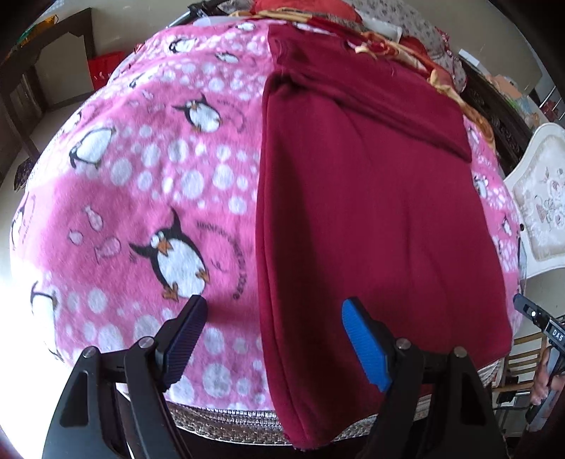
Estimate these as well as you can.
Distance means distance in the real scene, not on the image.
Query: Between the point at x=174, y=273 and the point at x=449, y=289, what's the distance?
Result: 0.238 m
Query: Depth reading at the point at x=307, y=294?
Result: 0.128 m
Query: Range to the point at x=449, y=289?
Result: 0.156 m
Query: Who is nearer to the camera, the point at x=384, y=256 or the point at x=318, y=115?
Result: the point at x=384, y=256
